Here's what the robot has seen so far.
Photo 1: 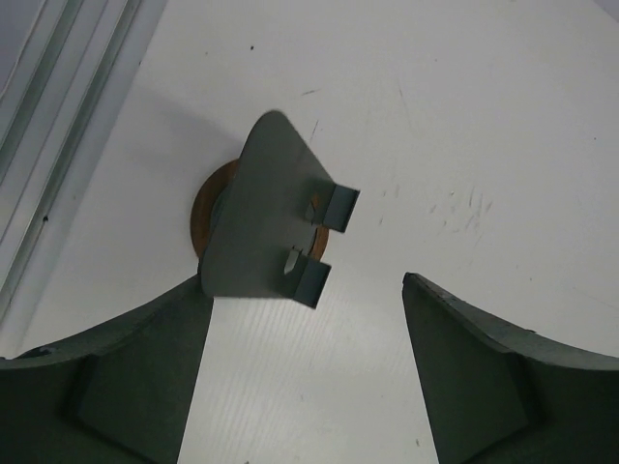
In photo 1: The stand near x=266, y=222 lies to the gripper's left.
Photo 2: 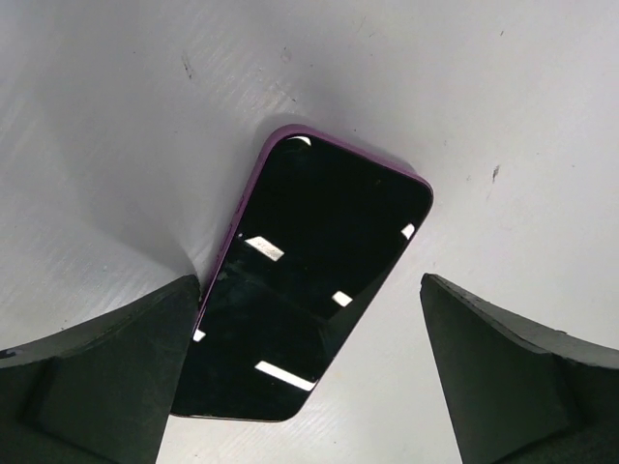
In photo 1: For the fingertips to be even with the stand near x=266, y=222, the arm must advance 2 cm.
